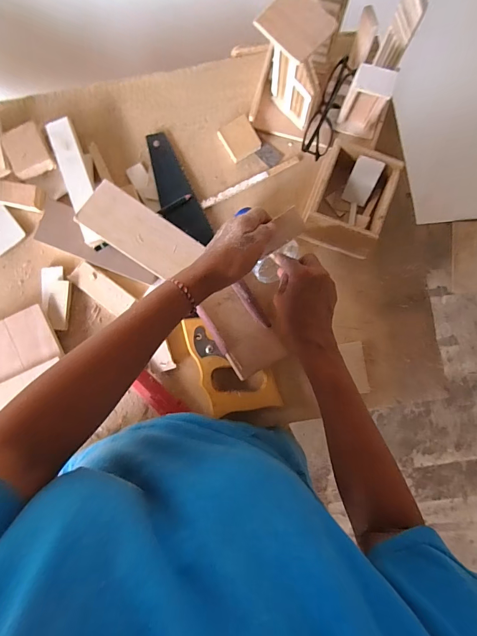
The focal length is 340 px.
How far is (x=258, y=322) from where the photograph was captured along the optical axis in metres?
0.429

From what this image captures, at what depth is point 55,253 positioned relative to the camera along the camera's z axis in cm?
47.5

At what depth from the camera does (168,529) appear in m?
0.203

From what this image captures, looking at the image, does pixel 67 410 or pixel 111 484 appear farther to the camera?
pixel 67 410

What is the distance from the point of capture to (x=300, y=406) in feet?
1.469

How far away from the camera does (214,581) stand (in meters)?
0.179

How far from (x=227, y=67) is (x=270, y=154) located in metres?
0.142

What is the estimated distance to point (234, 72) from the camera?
483mm

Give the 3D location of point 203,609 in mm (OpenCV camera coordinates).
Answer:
(-17, 144, 166)

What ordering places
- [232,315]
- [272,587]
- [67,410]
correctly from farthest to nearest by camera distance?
[232,315] → [67,410] → [272,587]

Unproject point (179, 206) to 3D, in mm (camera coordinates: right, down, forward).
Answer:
(-82, -156, 468)

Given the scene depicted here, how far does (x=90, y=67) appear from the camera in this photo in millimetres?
780

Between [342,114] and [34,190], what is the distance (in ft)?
1.406

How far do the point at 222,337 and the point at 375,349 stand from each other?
207 mm

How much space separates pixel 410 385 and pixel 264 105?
44.1 cm

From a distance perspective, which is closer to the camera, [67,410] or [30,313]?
[67,410]

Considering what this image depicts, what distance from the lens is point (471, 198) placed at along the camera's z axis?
1222mm

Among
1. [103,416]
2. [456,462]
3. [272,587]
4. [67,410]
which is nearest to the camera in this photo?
[272,587]

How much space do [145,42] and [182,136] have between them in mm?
487

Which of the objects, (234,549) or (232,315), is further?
(232,315)

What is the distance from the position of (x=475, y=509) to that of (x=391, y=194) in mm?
1248

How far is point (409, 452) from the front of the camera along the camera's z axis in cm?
115.2

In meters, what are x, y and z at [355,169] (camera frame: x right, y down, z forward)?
(0.150, -0.189, 0.428)
